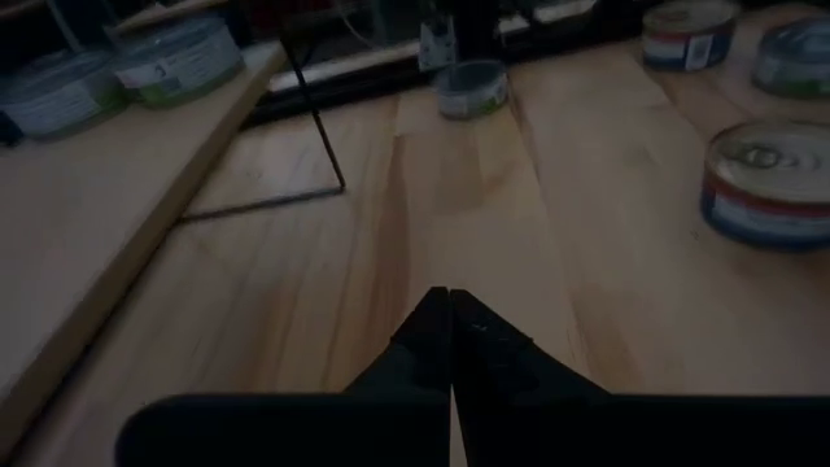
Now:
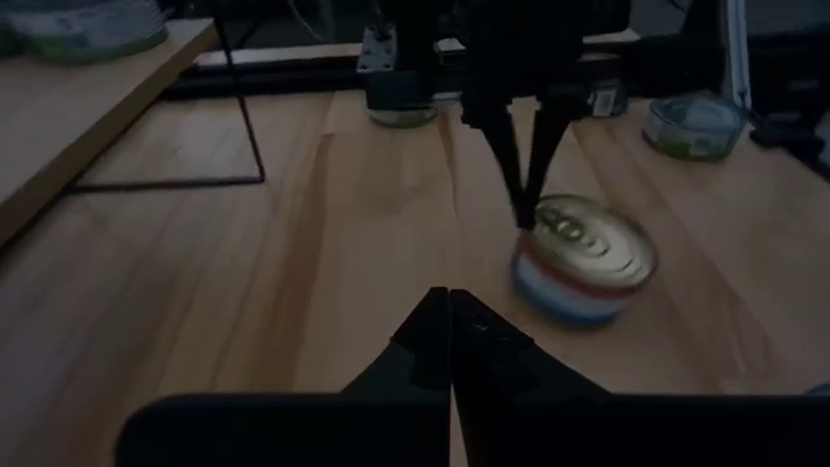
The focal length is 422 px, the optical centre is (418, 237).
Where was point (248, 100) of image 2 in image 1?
[322, 113]
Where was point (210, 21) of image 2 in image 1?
[278, 44]
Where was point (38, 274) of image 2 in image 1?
[162, 299]
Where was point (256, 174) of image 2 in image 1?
[336, 185]
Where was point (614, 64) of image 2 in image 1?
moved
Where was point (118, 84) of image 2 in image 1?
[208, 116]
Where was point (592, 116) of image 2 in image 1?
[683, 70]
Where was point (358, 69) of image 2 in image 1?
[420, 67]
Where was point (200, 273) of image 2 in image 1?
[297, 285]
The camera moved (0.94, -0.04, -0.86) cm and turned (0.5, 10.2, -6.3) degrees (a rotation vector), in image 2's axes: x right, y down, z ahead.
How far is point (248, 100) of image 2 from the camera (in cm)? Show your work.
Same point in image 1: (322, 113)
Lens distortion: small
Without the rotation = (322, 113) rotated by (-0.5, -10.2, 6.3) degrees = (254, 96)
Shift in x = 254 - 248 = 6 px, too small to triangulate
Depth by eye ≈ 55.6 cm
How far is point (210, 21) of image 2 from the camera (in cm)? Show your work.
Same point in image 1: (278, 44)
Lens distortion: small
Without the rotation = (278, 44) rotated by (-0.5, -10.2, 6.3) degrees = (214, 15)
Shift in y = 15 - 21 = -6 px, too small to triangulate
Depth by eye ≈ 33.2 cm
